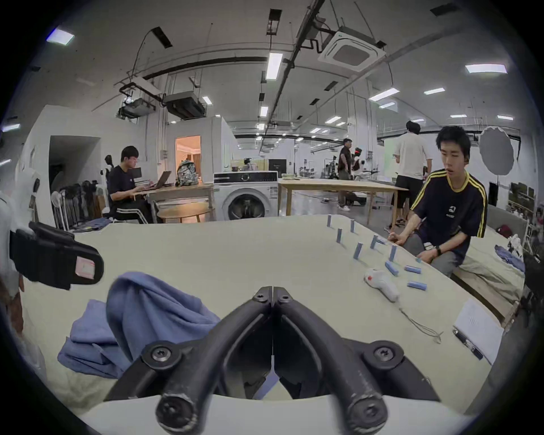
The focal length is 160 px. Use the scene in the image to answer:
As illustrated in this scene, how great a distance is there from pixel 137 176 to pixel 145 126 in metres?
2.047

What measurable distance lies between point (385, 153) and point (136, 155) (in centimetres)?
597.8

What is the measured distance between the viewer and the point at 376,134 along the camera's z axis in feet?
17.076

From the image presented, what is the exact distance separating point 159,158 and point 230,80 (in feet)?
14.872

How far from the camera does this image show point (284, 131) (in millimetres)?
7863

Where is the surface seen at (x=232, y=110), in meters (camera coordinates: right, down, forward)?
(-2.111, -5.693, 7.163)

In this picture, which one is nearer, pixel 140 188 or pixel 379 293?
pixel 379 293

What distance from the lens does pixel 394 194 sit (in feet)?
5.660

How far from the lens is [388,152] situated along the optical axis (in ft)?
12.765

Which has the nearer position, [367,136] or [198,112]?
[198,112]

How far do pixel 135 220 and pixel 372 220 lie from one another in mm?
3726

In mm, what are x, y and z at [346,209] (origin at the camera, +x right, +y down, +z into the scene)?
(1819, -206, 3642)

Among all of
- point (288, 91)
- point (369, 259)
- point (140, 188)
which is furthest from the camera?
point (288, 91)

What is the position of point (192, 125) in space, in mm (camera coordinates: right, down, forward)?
(-3128, -3637, 5202)

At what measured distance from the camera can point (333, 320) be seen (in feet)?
0.946

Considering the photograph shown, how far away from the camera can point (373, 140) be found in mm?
5274

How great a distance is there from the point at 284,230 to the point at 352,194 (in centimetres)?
370.0

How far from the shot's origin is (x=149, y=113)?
4024 millimetres

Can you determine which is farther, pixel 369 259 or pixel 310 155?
pixel 310 155

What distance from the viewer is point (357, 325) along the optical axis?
26.1 cm

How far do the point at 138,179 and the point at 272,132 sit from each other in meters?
6.766

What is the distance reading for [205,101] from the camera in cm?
641.4

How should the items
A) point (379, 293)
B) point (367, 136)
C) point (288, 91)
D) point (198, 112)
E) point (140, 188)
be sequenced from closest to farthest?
point (379, 293) < point (140, 188) < point (198, 112) < point (367, 136) < point (288, 91)
